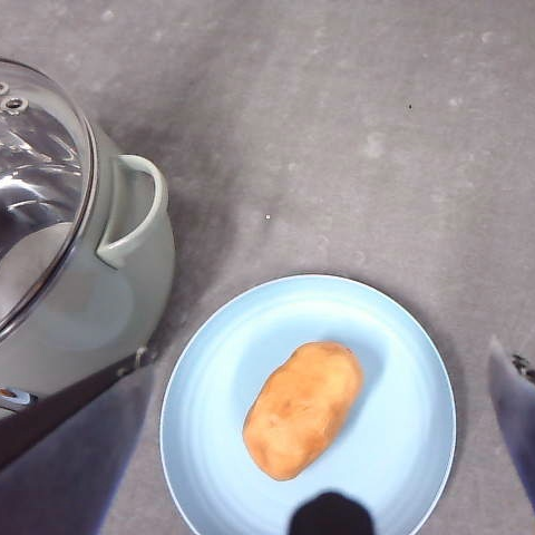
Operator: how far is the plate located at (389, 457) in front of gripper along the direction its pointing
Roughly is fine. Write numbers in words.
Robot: Sixteen centimetres
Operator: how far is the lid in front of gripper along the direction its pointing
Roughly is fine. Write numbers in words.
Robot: Twenty-seven centimetres
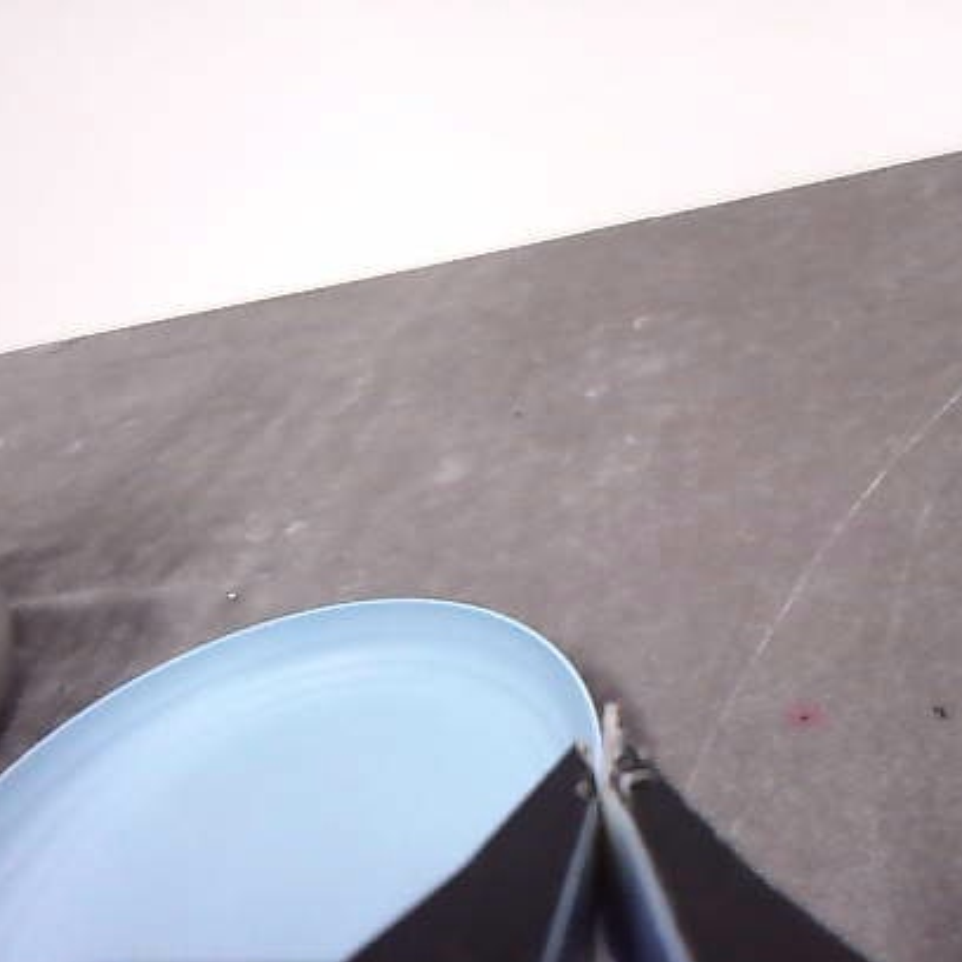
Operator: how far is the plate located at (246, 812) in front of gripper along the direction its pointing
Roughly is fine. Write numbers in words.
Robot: Sixteen centimetres
